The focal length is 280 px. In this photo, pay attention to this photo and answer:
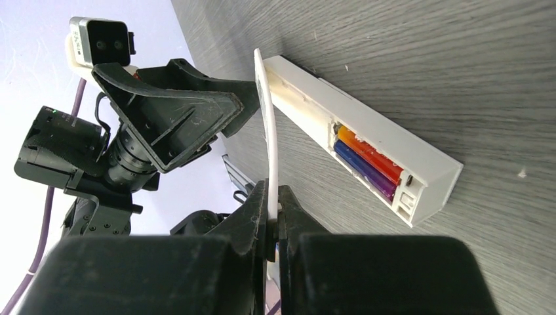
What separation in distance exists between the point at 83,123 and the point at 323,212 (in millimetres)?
257

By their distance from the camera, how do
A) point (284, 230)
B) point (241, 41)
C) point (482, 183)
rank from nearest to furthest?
point (284, 230) < point (482, 183) < point (241, 41)

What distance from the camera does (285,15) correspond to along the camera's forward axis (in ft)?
0.641

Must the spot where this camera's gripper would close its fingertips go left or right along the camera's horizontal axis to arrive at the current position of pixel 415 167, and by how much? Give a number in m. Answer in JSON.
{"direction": "right", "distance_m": 0.059}

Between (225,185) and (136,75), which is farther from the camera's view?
(225,185)

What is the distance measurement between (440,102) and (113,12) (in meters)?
0.679

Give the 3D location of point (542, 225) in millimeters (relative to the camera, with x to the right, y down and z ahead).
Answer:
(91, 23, 97)

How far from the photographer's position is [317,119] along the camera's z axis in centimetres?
16.4

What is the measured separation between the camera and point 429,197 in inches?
4.66

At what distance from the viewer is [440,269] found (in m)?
0.032

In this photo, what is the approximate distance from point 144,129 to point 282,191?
0.157m

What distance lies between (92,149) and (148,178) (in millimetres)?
61

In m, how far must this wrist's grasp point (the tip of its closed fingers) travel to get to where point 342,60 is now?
0.082

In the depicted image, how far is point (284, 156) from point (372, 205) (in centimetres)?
13.9

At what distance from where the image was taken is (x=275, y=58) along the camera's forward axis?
0.212 metres

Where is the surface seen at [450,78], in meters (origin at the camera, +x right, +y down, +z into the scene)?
(0.065, -0.030, 0.107)

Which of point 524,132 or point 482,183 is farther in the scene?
point 482,183

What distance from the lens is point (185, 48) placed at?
646 mm

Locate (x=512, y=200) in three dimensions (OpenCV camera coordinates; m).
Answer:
(0.086, 0.015, 0.103)

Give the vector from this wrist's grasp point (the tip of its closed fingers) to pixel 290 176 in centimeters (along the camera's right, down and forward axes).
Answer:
(1.6, 0.3, 17.0)

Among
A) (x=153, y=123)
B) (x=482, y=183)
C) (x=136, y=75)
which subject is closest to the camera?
(x=482, y=183)

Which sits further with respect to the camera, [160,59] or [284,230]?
[160,59]

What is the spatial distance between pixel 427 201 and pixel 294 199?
0.056 metres

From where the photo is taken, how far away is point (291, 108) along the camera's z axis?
18.8cm

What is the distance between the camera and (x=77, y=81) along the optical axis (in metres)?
0.578

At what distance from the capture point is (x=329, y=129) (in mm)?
157

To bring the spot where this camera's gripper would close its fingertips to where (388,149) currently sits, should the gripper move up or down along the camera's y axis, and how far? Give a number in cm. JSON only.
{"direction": "up", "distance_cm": 2.1}
